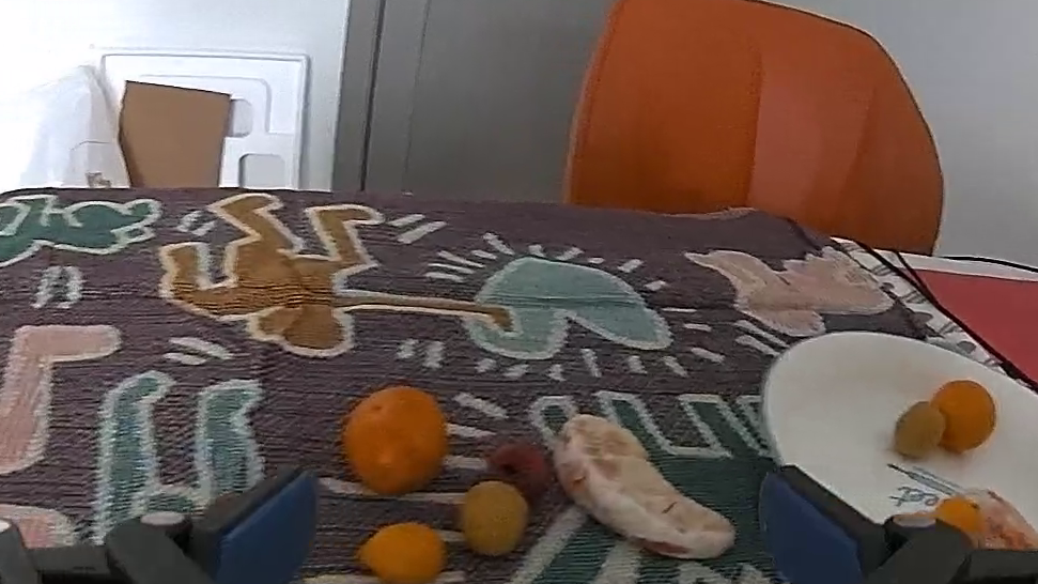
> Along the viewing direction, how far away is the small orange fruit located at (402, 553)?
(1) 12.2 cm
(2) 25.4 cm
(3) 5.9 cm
2
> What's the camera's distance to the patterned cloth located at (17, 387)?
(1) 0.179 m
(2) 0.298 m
2
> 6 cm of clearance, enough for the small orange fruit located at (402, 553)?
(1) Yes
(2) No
1
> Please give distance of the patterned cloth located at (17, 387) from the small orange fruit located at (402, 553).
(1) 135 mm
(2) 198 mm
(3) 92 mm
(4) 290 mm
2
